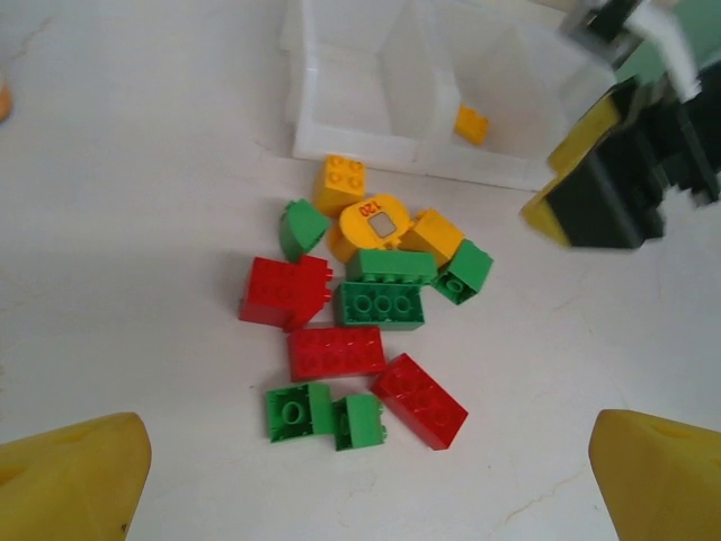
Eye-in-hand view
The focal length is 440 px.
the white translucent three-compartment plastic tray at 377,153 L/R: right
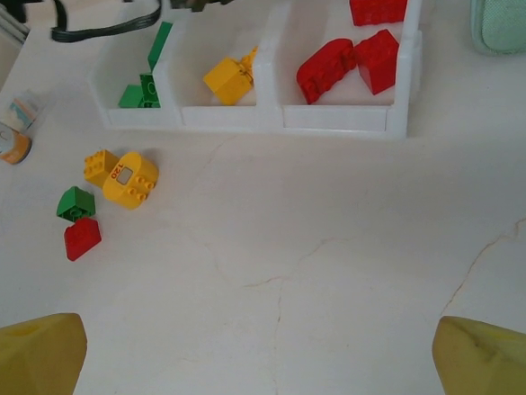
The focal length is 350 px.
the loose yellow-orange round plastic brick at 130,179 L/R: left
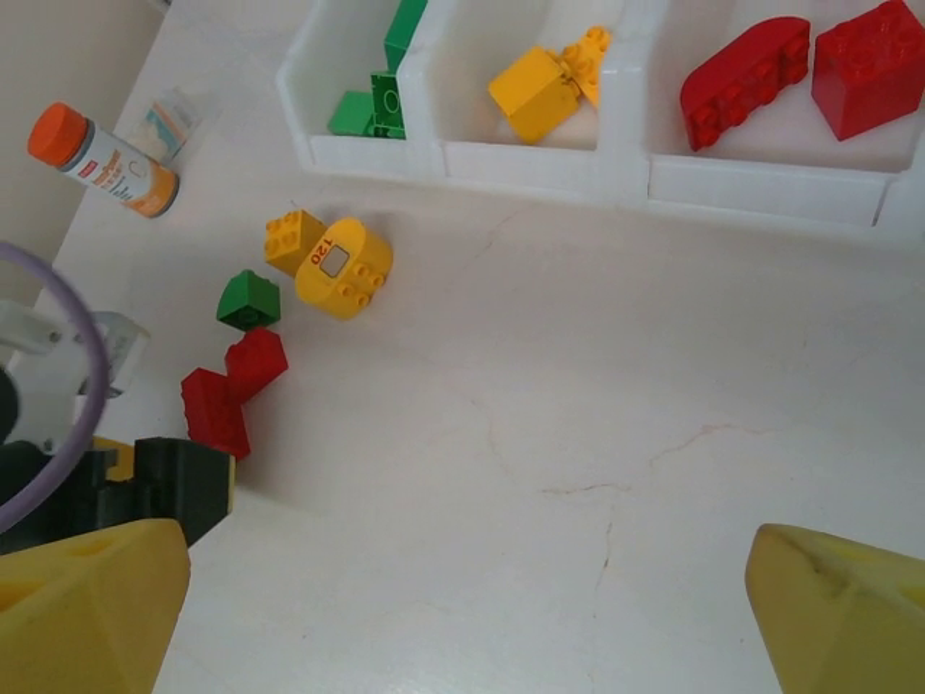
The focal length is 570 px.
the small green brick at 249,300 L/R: left
